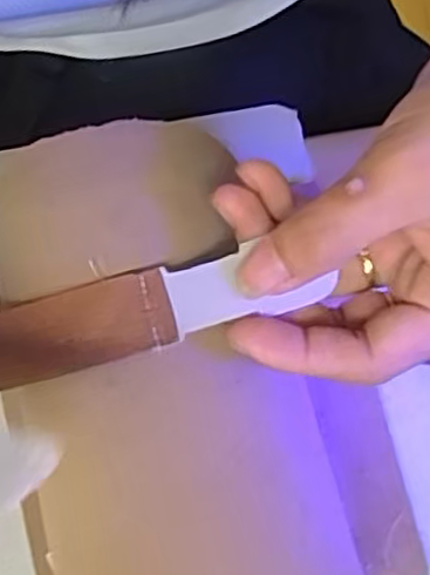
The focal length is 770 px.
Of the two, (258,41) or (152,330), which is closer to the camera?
(152,330)

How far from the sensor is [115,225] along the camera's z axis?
24.7 centimetres

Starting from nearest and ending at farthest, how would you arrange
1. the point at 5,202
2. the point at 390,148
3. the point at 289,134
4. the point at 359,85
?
the point at 390,148
the point at 5,202
the point at 289,134
the point at 359,85

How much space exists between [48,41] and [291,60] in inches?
5.22

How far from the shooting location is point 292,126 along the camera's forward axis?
38.9 centimetres

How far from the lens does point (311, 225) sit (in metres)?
0.215

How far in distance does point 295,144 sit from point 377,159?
18.5cm

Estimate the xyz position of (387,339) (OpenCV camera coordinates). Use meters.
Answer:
(0.049, 0.015, 0.219)

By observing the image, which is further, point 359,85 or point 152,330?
point 359,85

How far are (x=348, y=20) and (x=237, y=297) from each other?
26.3 centimetres

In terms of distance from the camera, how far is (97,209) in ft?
0.813

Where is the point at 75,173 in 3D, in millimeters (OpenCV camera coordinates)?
(-45, -37, 251)

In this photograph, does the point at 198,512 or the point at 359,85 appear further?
the point at 359,85

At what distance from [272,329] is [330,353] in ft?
0.061

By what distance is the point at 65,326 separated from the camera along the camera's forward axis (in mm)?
242

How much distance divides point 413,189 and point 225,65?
0.757ft

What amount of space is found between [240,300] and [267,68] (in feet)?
0.729

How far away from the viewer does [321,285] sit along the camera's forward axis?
0.236 metres

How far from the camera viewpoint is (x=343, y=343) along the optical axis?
0.733 ft

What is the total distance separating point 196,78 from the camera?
406mm

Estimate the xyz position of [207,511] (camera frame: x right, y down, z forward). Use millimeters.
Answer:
(-2, 66, 234)

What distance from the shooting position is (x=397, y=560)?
1.085 ft

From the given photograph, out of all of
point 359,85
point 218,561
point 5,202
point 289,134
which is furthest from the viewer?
point 359,85
